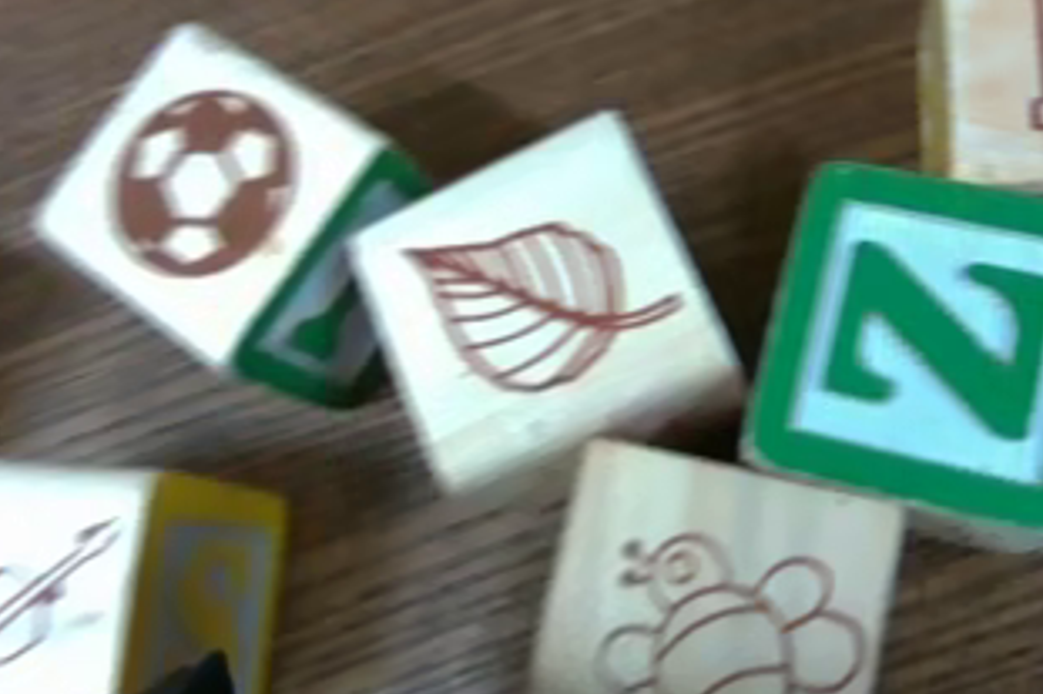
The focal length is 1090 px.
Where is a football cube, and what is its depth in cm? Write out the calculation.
Location: (212, 192)
Opposite edges: (177, 341), (331, 109)
Apparent size = sqrt((331 - 177)^2 + (341 - 109)^2) = 278 px
Physical size: about 3.1 cm
Distance from the camera = focal length * physical size / apparent size = 1090 * 3.1 / 278 = 12.2 cm
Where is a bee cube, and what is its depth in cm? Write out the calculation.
Location: (716, 635)
Opposite edges: (546, 604), (875, 684)
Apparent size = sqrt((875 - 546)^2 + (684 - 604)^2) = 339 px
Physical size: about 3.1 cm
Distance from the camera = focal length * physical size / apparent size = 1090 * 3.1 / 339 = 10.0 cm
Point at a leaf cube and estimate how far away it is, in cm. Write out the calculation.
Location: (548, 296)
Opposite edges: (401, 390), (683, 249)
Apparent size = sqrt((683 - 401)^2 + (390 - 249)^2) = 315 px
Physical size: about 3.2 cm
Distance from the camera = focal length * physical size / apparent size = 1090 * 3.2 / 315 = 11.1 cm
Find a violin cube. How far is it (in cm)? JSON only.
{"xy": [11, 601], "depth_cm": 11.4}
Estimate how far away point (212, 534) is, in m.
0.126
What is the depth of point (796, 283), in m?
0.107
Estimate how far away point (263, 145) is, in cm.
12.4
